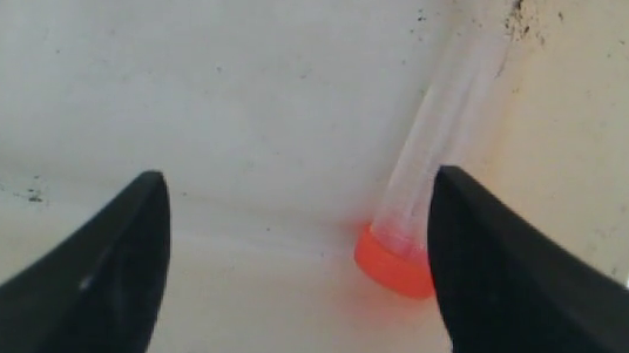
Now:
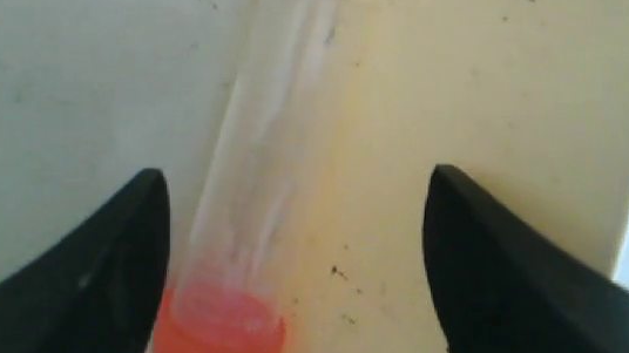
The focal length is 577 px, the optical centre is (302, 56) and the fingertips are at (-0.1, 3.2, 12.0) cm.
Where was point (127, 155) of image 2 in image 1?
[355, 125]
